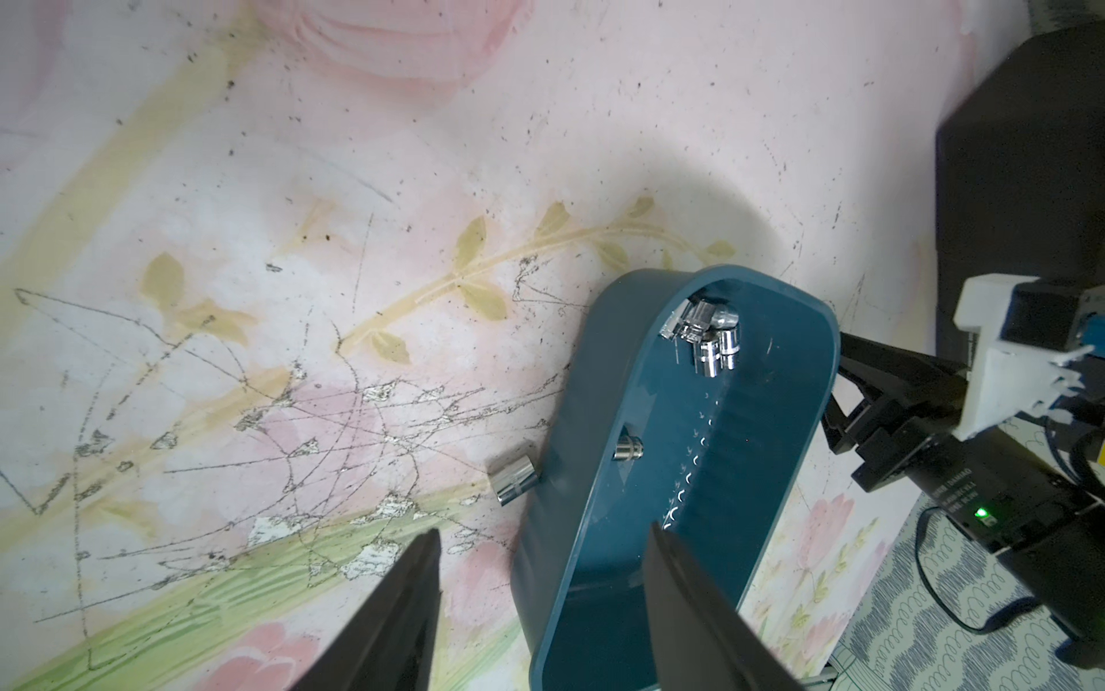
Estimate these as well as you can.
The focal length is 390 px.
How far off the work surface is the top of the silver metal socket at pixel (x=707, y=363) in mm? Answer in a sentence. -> It reaches 18mm.
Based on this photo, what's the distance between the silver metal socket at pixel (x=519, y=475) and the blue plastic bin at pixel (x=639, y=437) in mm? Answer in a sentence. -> I get 97mm.
